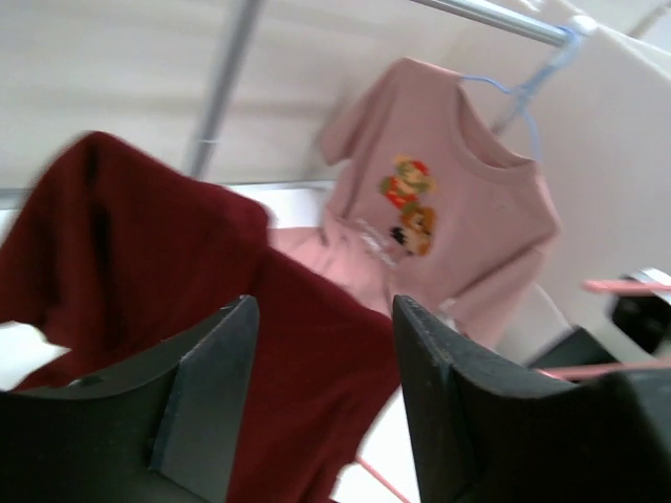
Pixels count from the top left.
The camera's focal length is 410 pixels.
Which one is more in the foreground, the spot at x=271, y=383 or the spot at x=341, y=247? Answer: The spot at x=271, y=383.
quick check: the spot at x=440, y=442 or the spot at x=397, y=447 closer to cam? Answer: The spot at x=440, y=442.
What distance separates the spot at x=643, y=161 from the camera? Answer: 64.3 cm.
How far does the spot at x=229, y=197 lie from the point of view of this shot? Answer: 19.2 cm.
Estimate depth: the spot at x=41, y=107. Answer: 53.4 cm.
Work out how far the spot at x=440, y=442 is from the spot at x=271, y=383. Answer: 16.1 cm.
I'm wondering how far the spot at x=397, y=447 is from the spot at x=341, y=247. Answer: 36.2 cm.
